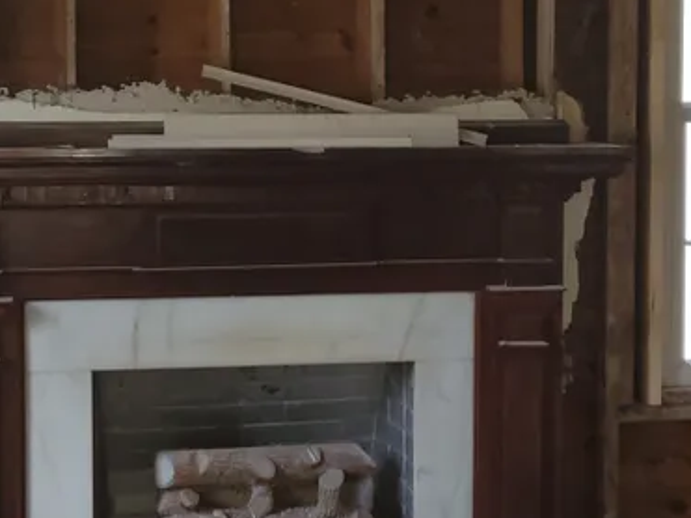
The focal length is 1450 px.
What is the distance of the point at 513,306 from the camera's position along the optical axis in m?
3.77

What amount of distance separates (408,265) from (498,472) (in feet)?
1.95

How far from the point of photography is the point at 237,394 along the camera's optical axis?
3972mm

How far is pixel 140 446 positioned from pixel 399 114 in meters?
1.14

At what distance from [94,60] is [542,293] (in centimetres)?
132

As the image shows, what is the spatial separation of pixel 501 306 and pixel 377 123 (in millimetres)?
578

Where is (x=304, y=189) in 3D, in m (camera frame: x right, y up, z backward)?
(-0.10, 0.18, -3.64)

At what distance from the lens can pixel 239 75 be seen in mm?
3747

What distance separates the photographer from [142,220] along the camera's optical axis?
3603mm

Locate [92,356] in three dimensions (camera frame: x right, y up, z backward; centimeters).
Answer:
(-63, -24, -364)

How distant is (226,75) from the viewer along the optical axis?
374 cm

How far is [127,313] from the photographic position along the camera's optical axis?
3641 millimetres

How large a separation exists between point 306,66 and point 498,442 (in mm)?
1114

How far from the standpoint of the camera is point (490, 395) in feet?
12.5

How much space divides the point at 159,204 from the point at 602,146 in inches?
44.2

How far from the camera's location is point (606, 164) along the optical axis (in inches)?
144

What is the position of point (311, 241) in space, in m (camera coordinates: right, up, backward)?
(-0.08, 0.05, -3.68)

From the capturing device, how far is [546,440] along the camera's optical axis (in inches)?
152
